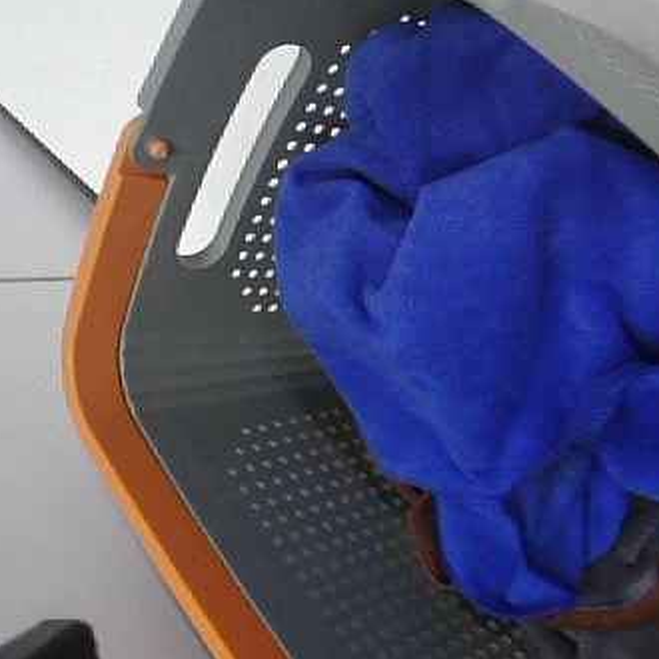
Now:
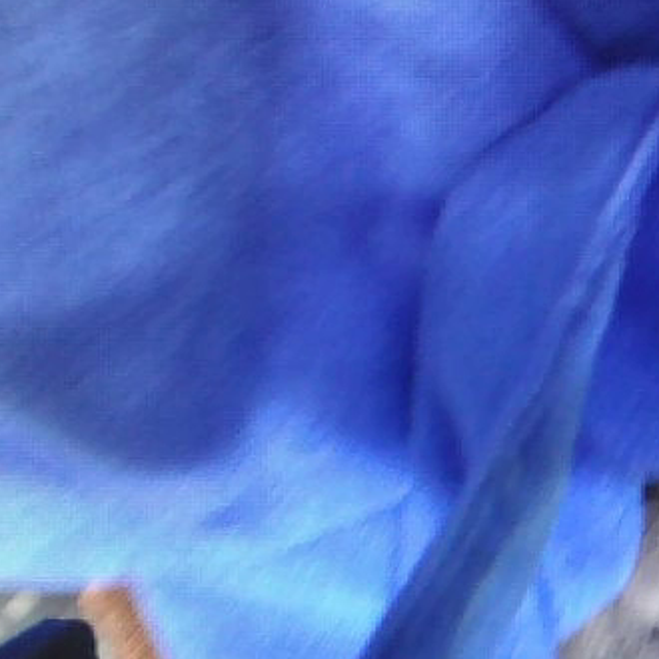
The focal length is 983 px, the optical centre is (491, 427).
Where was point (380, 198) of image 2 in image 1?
[565, 381]
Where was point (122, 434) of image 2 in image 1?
[466, 430]
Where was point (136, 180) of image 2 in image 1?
[498, 359]
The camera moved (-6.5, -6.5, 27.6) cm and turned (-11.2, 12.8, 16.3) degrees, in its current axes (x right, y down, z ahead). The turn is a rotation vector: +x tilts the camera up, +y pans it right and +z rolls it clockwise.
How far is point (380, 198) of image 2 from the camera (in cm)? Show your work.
Match in image 1: (565, 381)
Lens distortion: small
Corrected for the turn = (565, 381) rotated by (11.2, -12.8, -16.3) degrees = (301, 197)
Disparity in x = 301 − 380 = -79 px
Pixels from centre = 301 − 491 = -190 px
Depth = (focal length × move right − pixels from centre × move ahead) ÷ disparity = (983 × (-6.5) − (-190) × 27.6) ÷ (-79) = (-6389.5 − (-5244)) ÷ (-79) = -1145.5 ÷ (-79) = 14.5 cm
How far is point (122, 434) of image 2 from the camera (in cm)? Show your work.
Match in image 1: (466, 430)
Lens distortion: small
Corrected for the turn = (466, 430) rotated by (11.2, -12.8, -16.3) degrees = (215, 274)
Disparity in y = 274 − 434 = -160 px
Pixels from centre = 274 − 427 = -153 px
Depth = (focal length × move down − pixels from centre × move ahead) ÷ disparity = (983 × (-6.5) − (-153) × 27.6) ÷ (-160) = (-6389.5 − (-4222.8)) ÷ (-160) = -2166.7 ÷ (-160) = 13.5 cm
